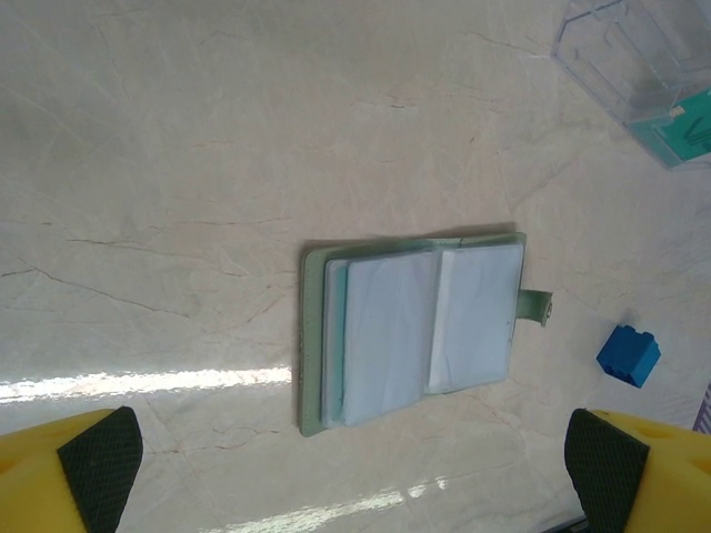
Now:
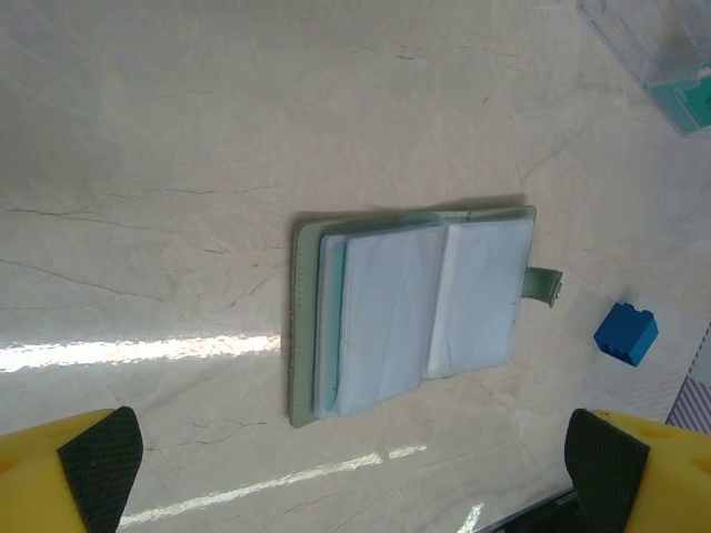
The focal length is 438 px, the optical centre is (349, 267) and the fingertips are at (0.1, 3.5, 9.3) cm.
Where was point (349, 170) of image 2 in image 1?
[350, 203]
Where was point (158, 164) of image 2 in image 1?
[188, 201]
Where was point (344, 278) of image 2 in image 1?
[347, 298]
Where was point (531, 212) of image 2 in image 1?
[521, 238]
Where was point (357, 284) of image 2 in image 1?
[358, 304]
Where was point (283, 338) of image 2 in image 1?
[293, 352]
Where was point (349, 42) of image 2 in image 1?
[347, 96]
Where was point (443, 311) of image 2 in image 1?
[441, 330]
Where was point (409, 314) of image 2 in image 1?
[408, 332]
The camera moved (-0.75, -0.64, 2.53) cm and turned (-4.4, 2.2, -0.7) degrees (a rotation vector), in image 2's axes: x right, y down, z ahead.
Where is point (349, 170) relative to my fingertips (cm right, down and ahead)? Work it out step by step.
Same point in image 1: (350, 203)
Lens distortion: small
Without the rotation = (350, 203) rotated by (4.4, -2.2, 0.7) degrees = (334, 168)
Disparity in x = 334 − 349 = -15 px
Pixels from centre = 334 − 349 = -15 px
Depth = (focal length × move right − pixels from centre × move ahead) / disparity = (438 × (-0.75) − (-15) × 2.53) / (-15) = (-328.5 − (-37.95)) / (-15) = -290.55 / (-15) = 19.4 cm
Right of the camera = (x − centre x) × depth / focal length = (349 − 349) × 19.4 / 438 = 0.0 cm
Down from the camera = (y − centre y) × depth / focal length = (170 − 267) × 19.4 / 438 = -4.3 cm
From the fingertips = (right, down, depth) − fingertips = (0.0, -4.3, 19.4) − (0.1, 3.5, 9.3) = (-0.1, -7.8, 10.1) cm
Between the fingers? no
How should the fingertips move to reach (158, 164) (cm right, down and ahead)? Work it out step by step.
Same point in image 1: (188, 201)
Lens distortion: small
Without the rotation = (188, 201) rotated by (4.4, -2.2, 0.7) degrees = (167, 163)
Disparity in x = 167 − 158 = 9 px, too small to triangulate
Depth by eye ≈ 14.9 cm
Right of the camera = (x − centre x) × depth / focal length = (158 − 349) × 14.9 / 438 = -6.5 cm
Down from the camera = (y − centre y) × depth / focal length = (164 − 267) × 14.9 / 438 = -3.5 cm
From the fingertips = (right, down, depth) − fingertips = (-6.5, -3.5, 14.9) − (0.1, 3.5, 9.3) = (-6.6, -7.0, 5.6) cm
Between the fingers? no
